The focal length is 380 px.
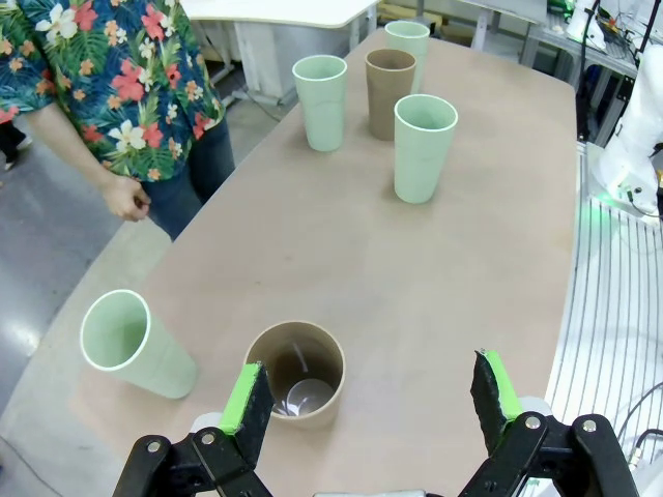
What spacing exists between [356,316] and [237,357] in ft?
0.548

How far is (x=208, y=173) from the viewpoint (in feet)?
3.270

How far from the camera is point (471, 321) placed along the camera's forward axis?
19.04 inches

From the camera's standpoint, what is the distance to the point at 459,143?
0.682 metres

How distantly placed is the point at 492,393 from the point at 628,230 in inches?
36.87

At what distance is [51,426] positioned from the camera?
1185 millimetres

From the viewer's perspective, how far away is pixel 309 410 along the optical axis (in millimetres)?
417

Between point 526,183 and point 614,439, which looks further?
point 526,183

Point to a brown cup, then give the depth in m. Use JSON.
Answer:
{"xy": [300, 371], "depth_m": 0.406}

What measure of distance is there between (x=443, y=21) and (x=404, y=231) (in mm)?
3560

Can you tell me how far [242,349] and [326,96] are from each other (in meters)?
0.405

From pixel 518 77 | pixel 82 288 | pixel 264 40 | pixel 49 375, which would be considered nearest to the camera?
pixel 518 77

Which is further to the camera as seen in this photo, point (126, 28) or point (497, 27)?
point (497, 27)

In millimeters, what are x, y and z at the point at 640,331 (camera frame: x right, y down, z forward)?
(646, 161, 587)

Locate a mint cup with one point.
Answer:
(133, 342)

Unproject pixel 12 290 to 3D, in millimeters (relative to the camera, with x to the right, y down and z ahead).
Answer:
(-1826, 200, 1571)

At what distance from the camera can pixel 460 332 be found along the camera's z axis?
47.5 cm

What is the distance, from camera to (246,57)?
209.8 centimetres

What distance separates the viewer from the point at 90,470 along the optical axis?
1097mm
